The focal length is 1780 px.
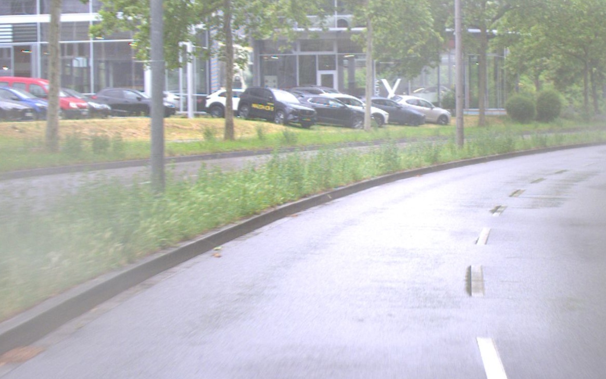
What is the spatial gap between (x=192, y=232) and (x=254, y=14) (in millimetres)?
41694

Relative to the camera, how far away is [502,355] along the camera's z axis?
11.8 meters

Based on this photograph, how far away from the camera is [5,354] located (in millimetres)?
10762

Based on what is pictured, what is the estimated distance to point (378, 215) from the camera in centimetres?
2745

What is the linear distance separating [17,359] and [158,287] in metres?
5.13

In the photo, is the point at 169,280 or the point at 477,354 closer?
the point at 477,354

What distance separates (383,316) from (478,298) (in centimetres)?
193

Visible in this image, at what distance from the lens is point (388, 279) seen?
17.2m

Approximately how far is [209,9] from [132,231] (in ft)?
159

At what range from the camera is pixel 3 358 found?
423 inches

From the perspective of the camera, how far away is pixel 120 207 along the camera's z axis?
17.5 m

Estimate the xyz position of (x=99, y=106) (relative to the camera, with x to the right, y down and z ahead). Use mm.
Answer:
(-8230, -3312, 72201)

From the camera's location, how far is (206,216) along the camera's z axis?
20362 mm

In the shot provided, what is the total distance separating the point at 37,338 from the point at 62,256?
281 centimetres

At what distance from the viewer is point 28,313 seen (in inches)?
478

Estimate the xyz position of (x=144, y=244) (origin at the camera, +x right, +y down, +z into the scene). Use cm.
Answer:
(-145, 50, 1637)

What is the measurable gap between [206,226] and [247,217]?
2.91 metres

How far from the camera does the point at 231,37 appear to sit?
64568mm

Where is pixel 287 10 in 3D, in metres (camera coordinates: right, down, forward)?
(-0.64, -7.46, 74.65)
